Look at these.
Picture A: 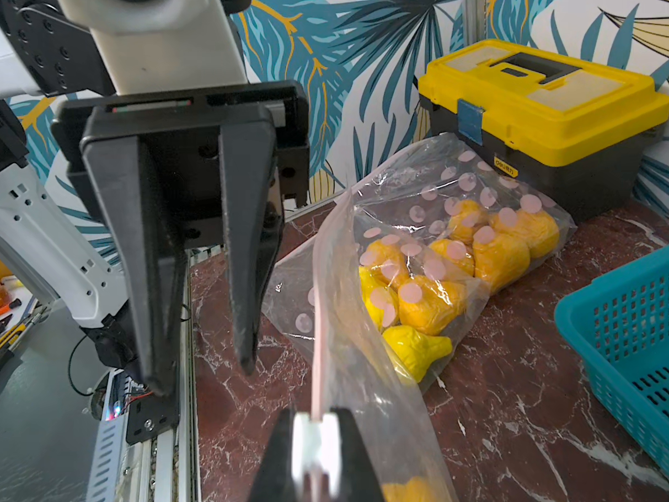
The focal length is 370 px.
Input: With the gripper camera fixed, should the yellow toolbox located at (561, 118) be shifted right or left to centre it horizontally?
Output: left
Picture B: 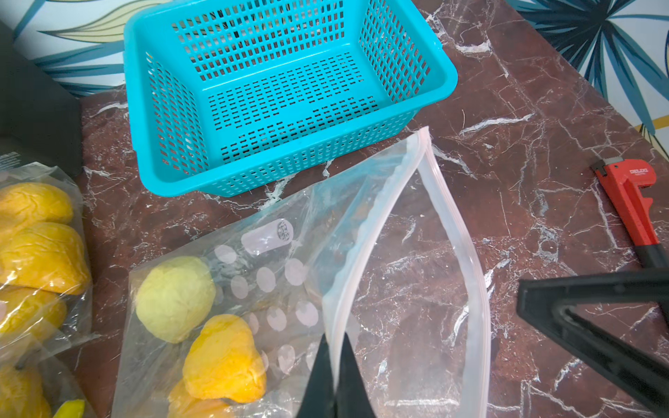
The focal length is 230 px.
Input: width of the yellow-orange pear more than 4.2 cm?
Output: yes
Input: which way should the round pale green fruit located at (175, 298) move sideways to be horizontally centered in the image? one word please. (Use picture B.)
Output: right
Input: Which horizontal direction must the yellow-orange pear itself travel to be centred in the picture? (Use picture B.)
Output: right
